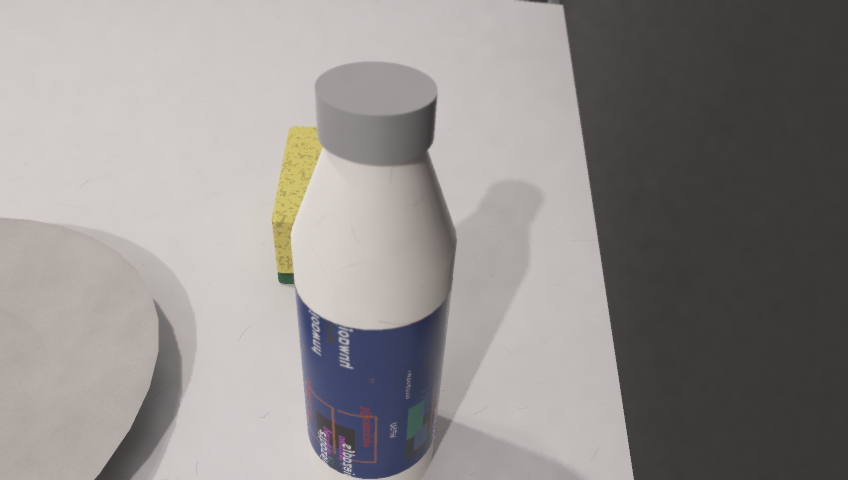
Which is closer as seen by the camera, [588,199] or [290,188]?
[290,188]

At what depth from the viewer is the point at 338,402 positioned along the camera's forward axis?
200 millimetres

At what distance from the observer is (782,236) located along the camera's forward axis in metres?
0.154

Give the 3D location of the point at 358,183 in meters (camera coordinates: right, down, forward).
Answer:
(-0.016, -0.014, 0.159)

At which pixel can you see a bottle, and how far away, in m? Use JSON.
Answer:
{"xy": [373, 275], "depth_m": 0.166}

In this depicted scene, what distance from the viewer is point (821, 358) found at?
13.2 centimetres

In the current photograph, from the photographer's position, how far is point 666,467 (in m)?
0.213

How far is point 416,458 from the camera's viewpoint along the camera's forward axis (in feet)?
0.745

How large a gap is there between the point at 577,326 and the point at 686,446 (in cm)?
11.2

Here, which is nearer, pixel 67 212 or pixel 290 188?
pixel 290 188

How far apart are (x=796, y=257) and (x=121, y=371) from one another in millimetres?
234

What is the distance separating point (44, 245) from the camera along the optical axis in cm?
30.8

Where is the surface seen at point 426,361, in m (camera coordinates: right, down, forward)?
(0.001, 0.037, 0.196)

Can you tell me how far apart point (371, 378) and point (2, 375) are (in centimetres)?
17.1

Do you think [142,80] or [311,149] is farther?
[142,80]

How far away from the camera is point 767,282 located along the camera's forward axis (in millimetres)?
159

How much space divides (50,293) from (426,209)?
0.212 m

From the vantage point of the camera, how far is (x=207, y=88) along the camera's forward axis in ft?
1.570
